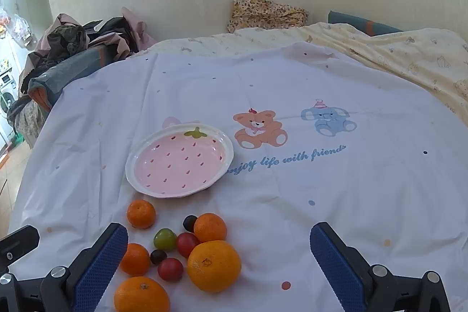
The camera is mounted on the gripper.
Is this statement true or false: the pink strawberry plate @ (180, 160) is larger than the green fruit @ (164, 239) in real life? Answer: true
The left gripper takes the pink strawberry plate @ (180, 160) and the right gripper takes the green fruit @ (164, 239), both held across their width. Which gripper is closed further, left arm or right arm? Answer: right arm
